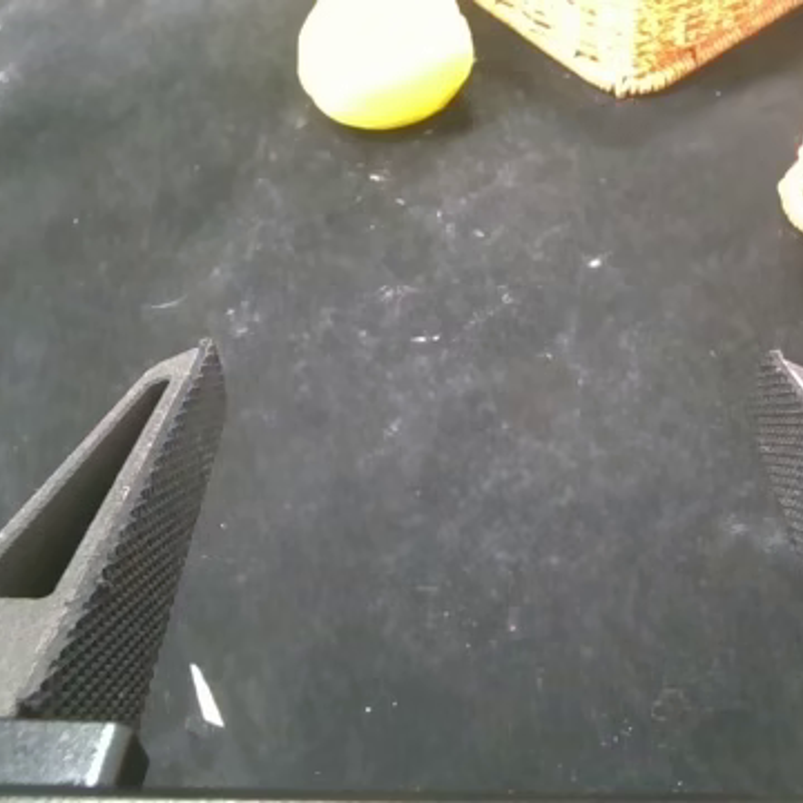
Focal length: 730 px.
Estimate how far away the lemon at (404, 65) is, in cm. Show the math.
True span ≈ 8.2 cm
Edge pixels: (297, 65), (471, 65)
Apparent span = 471 - 297 = 174 px
Distance from the camera = focal length * true span / apparent span = 730 * 8.2 / 174 = 34.4 cm
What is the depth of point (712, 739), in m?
0.199
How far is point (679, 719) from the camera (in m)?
0.204
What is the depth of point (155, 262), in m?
0.342
